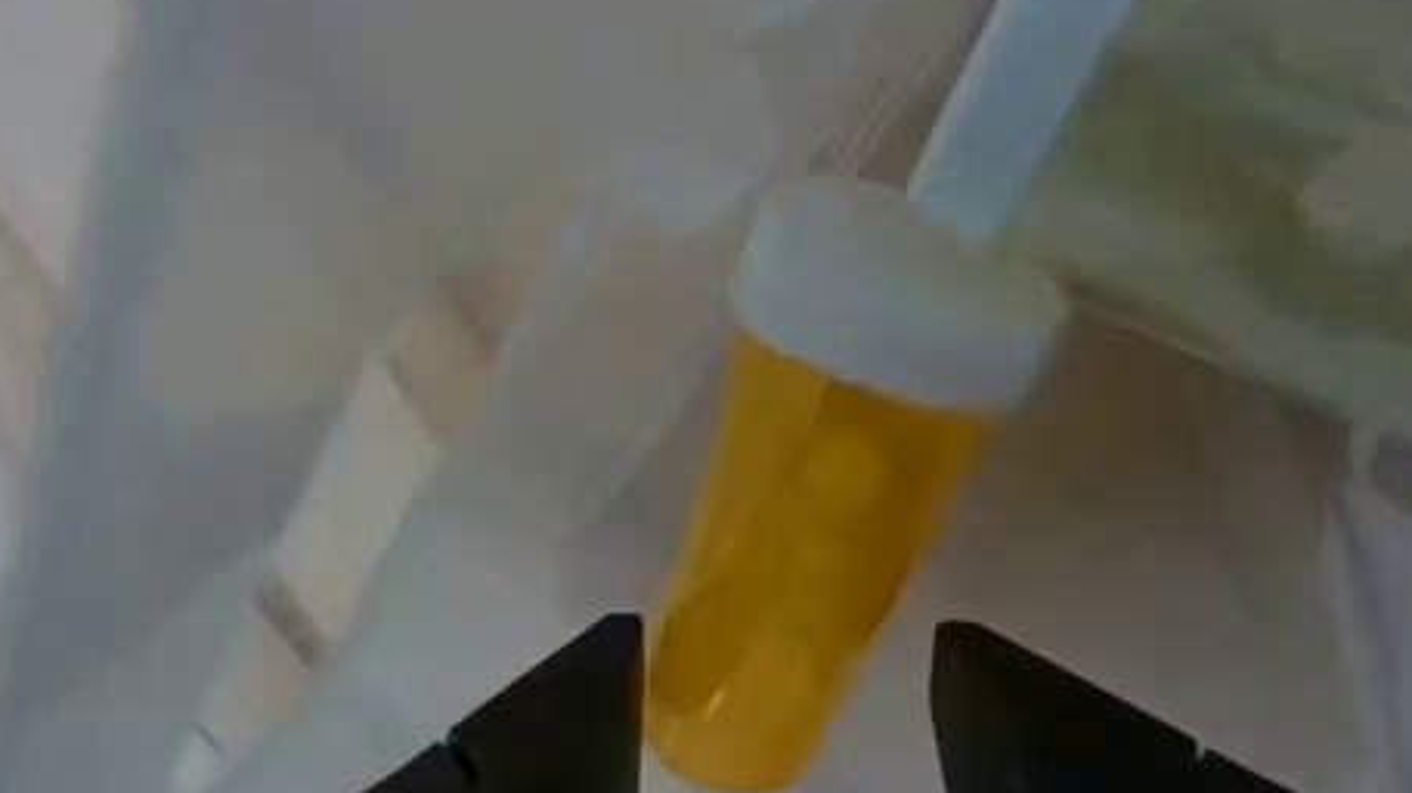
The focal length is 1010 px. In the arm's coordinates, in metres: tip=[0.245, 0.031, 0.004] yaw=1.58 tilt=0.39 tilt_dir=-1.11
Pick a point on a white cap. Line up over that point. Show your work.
White cap: pixel (896, 295)
Where the gripper would land: (808, 670)
Error right in the picture ≈ 0.007 m
Error up in the picture ≈ 0.045 m
Picture right, in the arm's axes = (cos(yaw), sin(yaw)) = (cos(1.58), sin(1.58)) = (-0.009, 1.000)
Picture up, in the arm's axes = (-sin(yaw), cos(yaw)) = (-1.000, -0.009)
Move = error right × picture right + error up × picture up = 0.007 × (-0.009, 1.000) + 0.045 × (-1.000, -0.009) = (-0.045, 0.007) m
New position = tip + move = (0.245, 0.031) + (-0.045, 0.007) = (0.200, 0.038) m
Distance to move = √((-0.045)² + 0.007²) = 0.046 m
Already lined up (within 0.02 m)? 0.046 ≥ 0.02, so no
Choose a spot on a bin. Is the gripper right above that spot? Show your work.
Bin: pixel (280, 302)
Where the gripper would land: (808, 670)
Error right in the picture ≈ -0.074 m
Error up in the picture ≈ 0.031 m
Picture right, in the arm's axes = (cos(yaw), sin(yaw)) = (cos(1.58), sin(1.58)) = (-0.009, 1.000)
Picture up, in the arm's axes = (-sin(yaw), cos(yaw)) = (-1.000, -0.009)
Move = error right × picture right + error up × picture up = -0.074 × (-0.009, 1.000) + 0.031 × (-1.000, -0.009) = (-0.030, -0.074) m
New position = tip + move = (0.245, 0.031) + (-0.030, -0.074) = (0.215, -0.043) m
Distance to move = √((-0.030)² + (-0.074)²) = 0.080 m
Lined up (within 0.02 m)? 0.080 ≥ 0.02, so no
